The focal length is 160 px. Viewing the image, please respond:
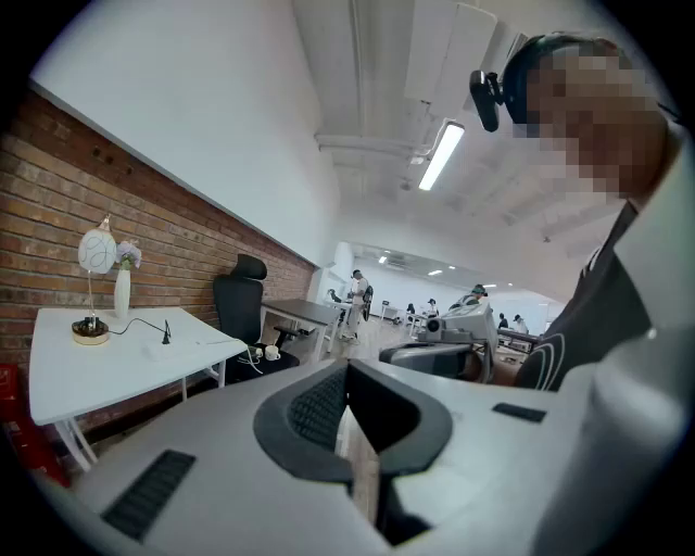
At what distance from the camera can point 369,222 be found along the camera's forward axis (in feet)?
10.684

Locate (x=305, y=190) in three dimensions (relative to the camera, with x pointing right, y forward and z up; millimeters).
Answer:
(-525, 1810, 1051)

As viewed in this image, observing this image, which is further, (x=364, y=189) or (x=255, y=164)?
(x=364, y=189)

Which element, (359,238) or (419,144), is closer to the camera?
(419,144)

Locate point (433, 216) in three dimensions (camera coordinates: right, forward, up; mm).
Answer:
(1775, 3116, 1284)

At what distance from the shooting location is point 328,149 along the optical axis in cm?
180.5

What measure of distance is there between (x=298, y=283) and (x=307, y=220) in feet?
3.464

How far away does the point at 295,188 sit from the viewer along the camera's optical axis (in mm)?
1592

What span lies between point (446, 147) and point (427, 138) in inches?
9.31

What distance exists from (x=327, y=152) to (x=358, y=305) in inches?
117.27

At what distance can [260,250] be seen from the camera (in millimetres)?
1490

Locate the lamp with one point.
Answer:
[95,252]

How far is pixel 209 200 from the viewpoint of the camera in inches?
28.96

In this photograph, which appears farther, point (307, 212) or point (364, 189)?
point (364, 189)

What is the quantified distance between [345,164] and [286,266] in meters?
1.906

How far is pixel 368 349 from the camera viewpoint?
326.5cm

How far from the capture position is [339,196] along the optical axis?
3211 mm

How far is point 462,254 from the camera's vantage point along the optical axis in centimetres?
305.5
